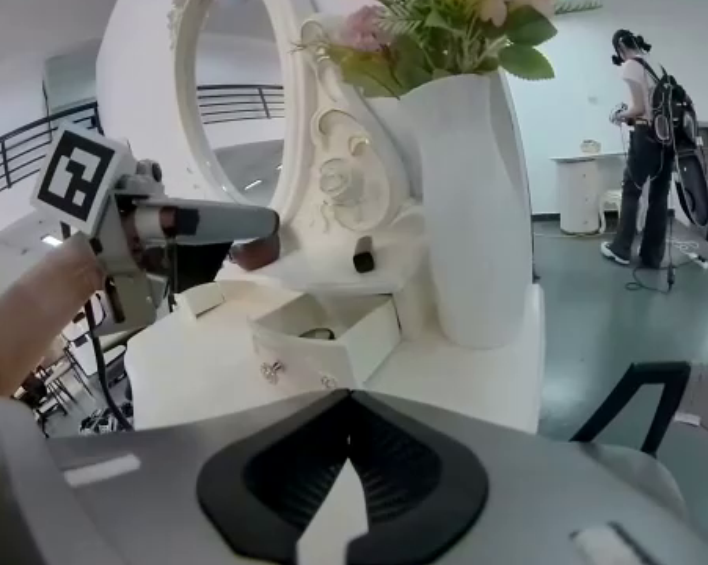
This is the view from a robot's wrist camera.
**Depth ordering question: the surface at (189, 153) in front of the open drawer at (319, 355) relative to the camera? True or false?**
False.

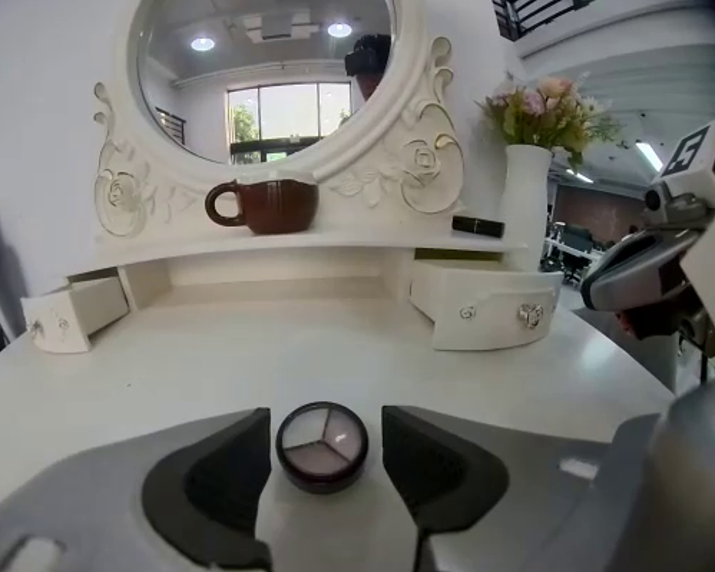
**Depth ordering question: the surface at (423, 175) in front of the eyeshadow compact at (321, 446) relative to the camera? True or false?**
False.

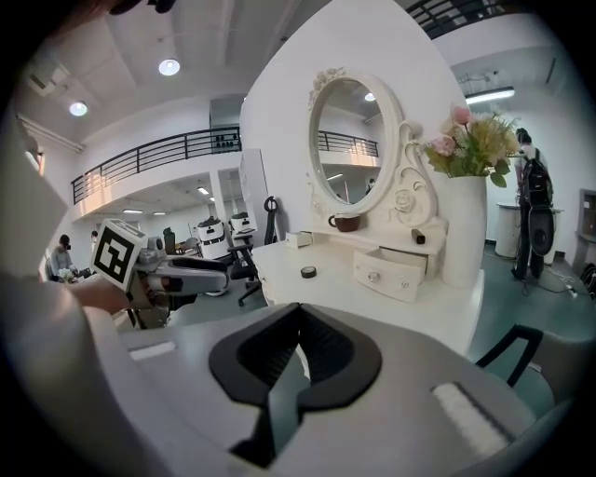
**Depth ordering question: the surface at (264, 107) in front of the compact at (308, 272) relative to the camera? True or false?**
False.

